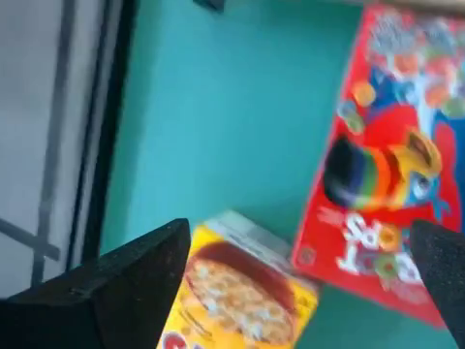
the red box at pixel column 416, row 184 lateral position vs fingertips (inches) = 1.8 right
in-hand camera vertical offset from the gripper's centerline to the yellow cereal box at pixel column 241, row 301 (inches) = 2.2 down
lateral correction for the yellow cereal box at pixel column 241, row 301 (inches) = 1.0 left
vertical aim offset for the red box at pixel column 416, row 184, gripper frame (inches) = 0.4 up
